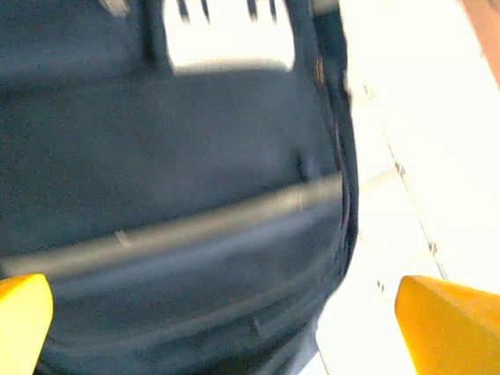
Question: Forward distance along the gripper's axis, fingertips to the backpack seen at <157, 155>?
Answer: 12.6 centimetres

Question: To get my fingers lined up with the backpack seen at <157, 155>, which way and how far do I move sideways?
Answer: Left 3.9 centimetres

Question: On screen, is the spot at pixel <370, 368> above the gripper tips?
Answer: No

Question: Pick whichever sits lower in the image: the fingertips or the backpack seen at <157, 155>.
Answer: The fingertips

